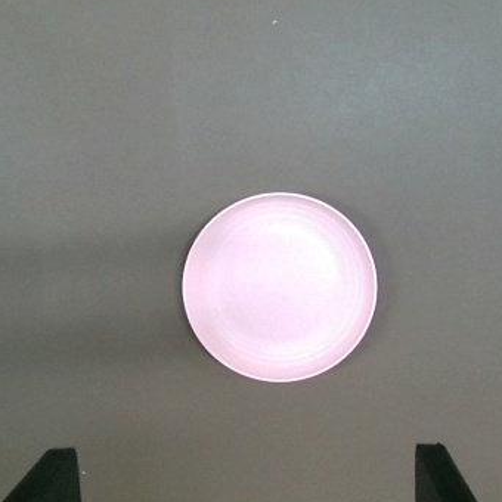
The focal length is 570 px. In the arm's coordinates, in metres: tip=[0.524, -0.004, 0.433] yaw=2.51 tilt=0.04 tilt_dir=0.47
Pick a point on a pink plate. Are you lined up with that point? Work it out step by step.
Pink plate: pixel (279, 276)
Spot straight below the gripper: (279, 242)
Gap right in the picture ~ 0.000 m
Gap up in the picture ~ -0.036 m
Picture right, in the arm's axes = (cos(yaw), sin(yaw)) = (cos(2.51), sin(2.51)) = (-0.807, 0.590)
Picture up, in the arm's axes = (-sin(yaw), cos(yaw)) = (-0.590, -0.807)
Move = gap right * picture right + gap up * picture up = 0.000 * (-0.807, 0.590) + (-0.036) * (-0.590, -0.807) = (0.021, 0.029) m
Goal = tip + move = (0.524, -0.004) + (0.021, 0.029) = (0.545, 0.025) m
Length of the move = sqrt(0.021**2 + 0.029**2) = 0.036 m
Lined up (within 0.02 m)? 0.036 >= 0.02, so no
